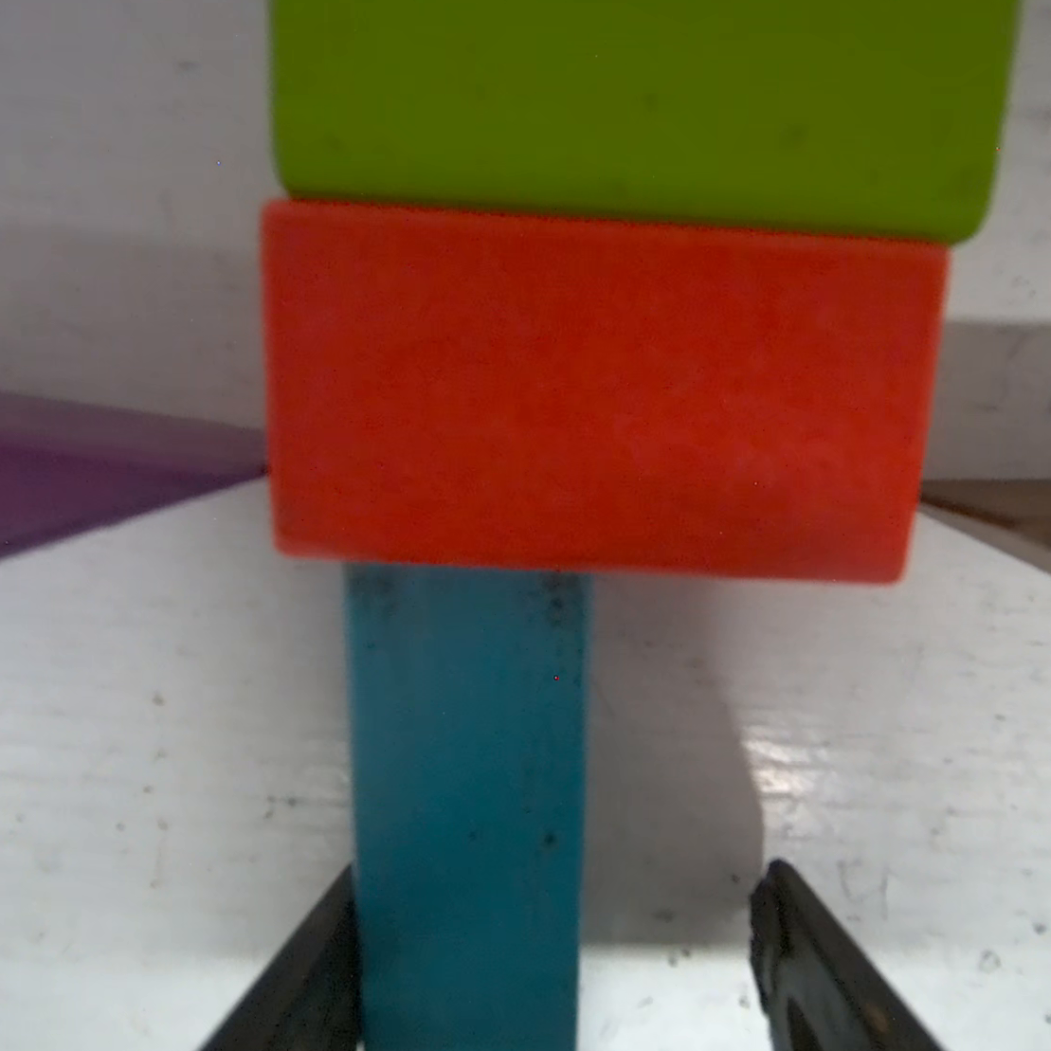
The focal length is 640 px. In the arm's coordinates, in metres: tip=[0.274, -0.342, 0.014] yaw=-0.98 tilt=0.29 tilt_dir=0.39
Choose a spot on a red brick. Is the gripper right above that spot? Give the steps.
Red brick: at (593, 395)
Where the gripper would land: (563, 890)
Error right in the picture: about 0.002 m
Error up in the picture: about 0.067 m
Picture right, in the arm's axes = (cos(yaw), sin(yaw)) = (cos(-0.98), sin(-0.98)) = (0.557, -0.830)
Picture up, in the arm's axes = (-sin(yaw), cos(yaw)) = (0.830, 0.557)
Move = error right * picture right + error up * picture up = 0.002 * (0.557, -0.830) + 0.067 * (0.830, 0.557) = (0.057, 0.036) m
Goal = tip + move = (0.274, -0.342) + (0.057, 0.036) = (0.331, -0.306) m
Length of the move = sqrt(0.057^2 + 0.036^2) = 0.067 m
Lined up (within 0.02 m)? 0.067 >= 0.02, so no
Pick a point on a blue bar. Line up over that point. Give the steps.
Blue bar: at (463, 779)
Where the gripper would land: (563, 890)
Error right in the picture: about -0.013 m
Error up in the picture: about 0.024 m
Picture right, in the arm's axes = (cos(yaw), sin(yaw)) = (cos(-0.98), sin(-0.98)) = (0.557, -0.830)
Picture up, in the arm's axes = (-sin(yaw), cos(yaw)) = (0.830, 0.557)
Move = error right * picture right + error up * picture up = -0.013 * (0.557, -0.830) + 0.024 * (0.830, 0.557) = (0.013, 0.024) m
Goal = tip + move = (0.274, -0.342) + (0.013, 0.024) = (0.287, -0.318) m
Length of the move = sqrt(0.013^2 + 0.024^2) = 0.027 m
Already lined up (within 0.02 m)? 0.027 >= 0.02, so no
